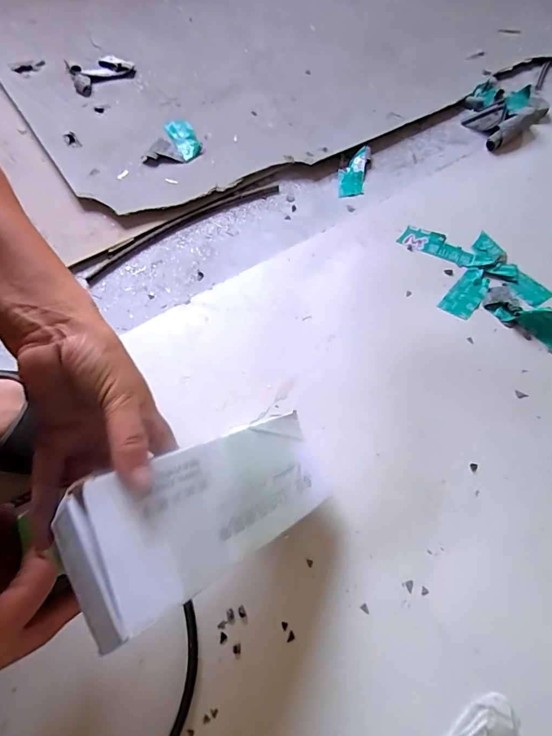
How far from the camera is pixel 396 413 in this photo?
467 millimetres

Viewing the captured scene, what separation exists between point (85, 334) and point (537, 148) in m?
0.800

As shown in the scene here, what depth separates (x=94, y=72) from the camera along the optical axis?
0.740 metres

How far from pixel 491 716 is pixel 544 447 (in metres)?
0.261

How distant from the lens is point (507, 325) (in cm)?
52.6

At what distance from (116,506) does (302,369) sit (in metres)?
0.283

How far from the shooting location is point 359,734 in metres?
0.350

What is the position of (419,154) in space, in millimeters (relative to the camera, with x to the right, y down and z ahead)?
(244, -362, 675)

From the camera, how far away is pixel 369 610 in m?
0.390

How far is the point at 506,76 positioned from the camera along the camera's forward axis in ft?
2.601

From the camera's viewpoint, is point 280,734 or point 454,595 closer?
point 280,734

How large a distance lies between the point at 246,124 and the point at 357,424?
550 millimetres

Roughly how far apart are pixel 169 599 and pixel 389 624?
23.6cm

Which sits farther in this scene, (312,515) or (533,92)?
(533,92)

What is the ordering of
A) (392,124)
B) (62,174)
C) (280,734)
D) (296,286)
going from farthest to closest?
(392,124) → (62,174) → (296,286) → (280,734)

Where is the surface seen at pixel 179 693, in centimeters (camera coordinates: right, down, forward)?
(-8.0, 27.2, 36.2)

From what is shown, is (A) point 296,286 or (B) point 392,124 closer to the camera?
(A) point 296,286

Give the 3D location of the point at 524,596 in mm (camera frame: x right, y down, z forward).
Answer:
(239, 219, 393)

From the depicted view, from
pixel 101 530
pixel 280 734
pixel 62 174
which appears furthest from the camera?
pixel 62 174

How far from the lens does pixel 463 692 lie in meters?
0.361

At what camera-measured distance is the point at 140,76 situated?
740 millimetres

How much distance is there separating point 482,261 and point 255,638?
0.539 metres

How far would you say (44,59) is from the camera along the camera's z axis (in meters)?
0.754
